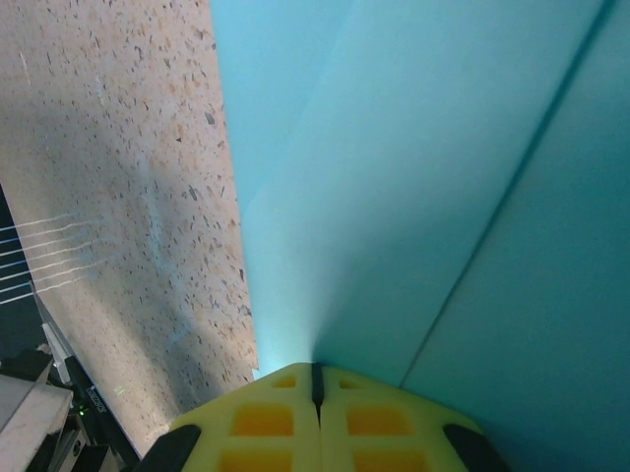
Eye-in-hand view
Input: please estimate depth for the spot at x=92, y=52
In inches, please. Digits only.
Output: 5.6
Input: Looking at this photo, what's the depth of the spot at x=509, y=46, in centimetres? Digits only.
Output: 4.7
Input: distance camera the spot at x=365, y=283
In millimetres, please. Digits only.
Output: 76
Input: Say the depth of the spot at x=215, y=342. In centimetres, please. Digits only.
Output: 13.6
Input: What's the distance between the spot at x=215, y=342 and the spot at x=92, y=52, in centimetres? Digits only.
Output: 11.7
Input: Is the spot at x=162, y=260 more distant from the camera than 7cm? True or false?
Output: true
